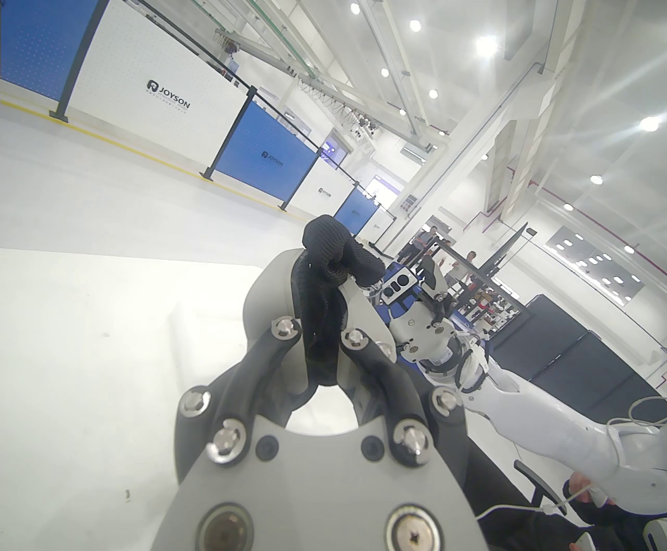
Relative to the camera, pixel (180, 228) sits at a depth of 1.98 meters.
Relative to the camera, pixel (299, 239) sits at a depth of 3.73 meters.
Relative to the camera, pixel (161, 70) sits at a depth of 2.26 meters.
Relative to the camera, pixel (94, 240) sits at a depth of 1.32 meters.
